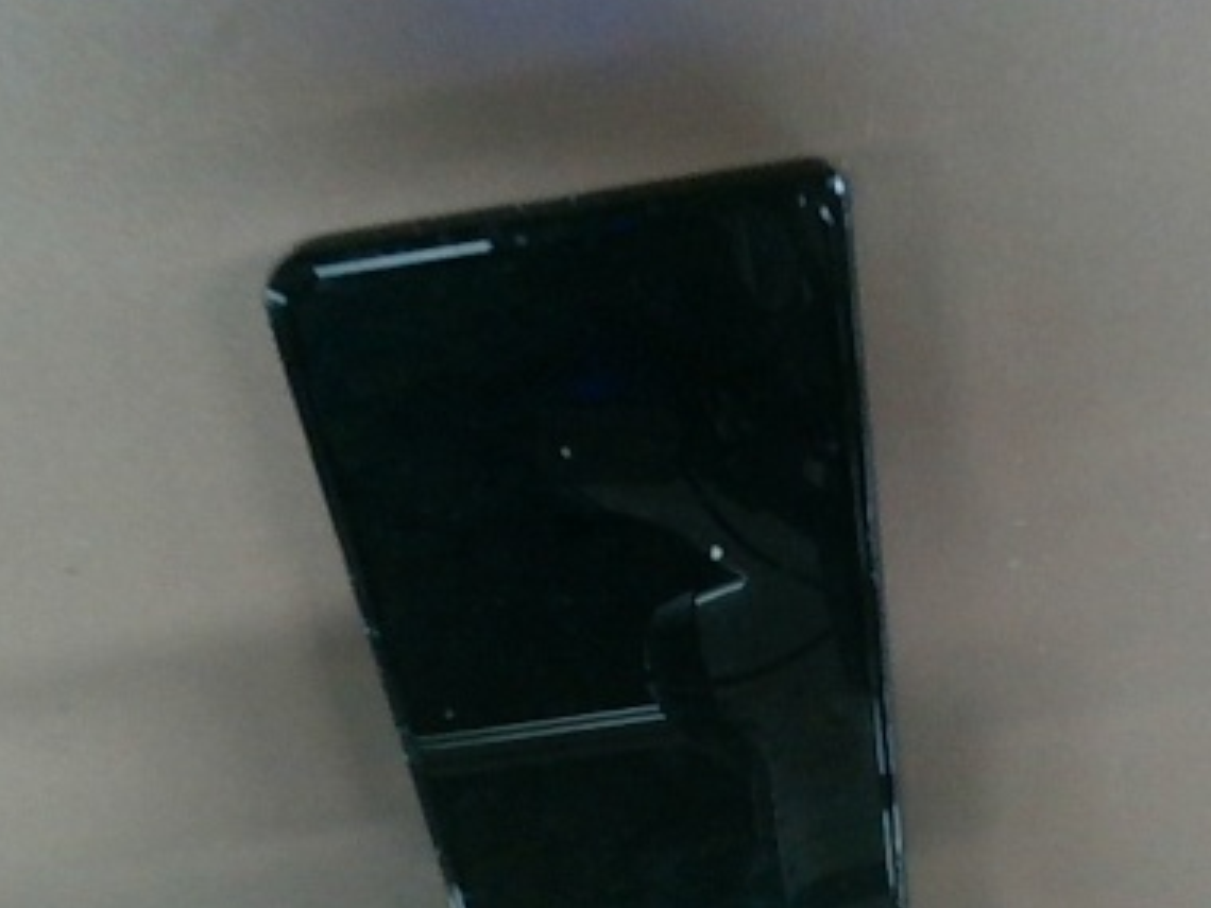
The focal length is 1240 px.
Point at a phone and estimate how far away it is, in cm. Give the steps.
Position in the image: (597, 635)
Opposite edges: (387, 695), (881, 619)
Apparent size = sqrt((881 - 387)^2 + (695 - 619)^2) = 500 px
Actual size: about 6.9 cm
Depth = focal length * actual size / apparent size = 1240 * 6.9 / 500 = 17.1 cm
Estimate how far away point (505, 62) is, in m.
0.145
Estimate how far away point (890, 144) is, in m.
0.153
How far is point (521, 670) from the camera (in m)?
0.169
